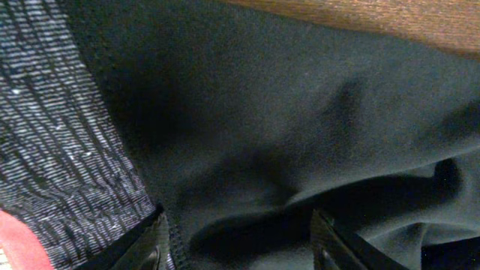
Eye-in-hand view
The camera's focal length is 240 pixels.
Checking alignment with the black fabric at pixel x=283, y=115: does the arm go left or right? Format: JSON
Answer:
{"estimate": "right"}
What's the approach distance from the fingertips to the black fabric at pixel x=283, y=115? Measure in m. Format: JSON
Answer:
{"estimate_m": 0.030}
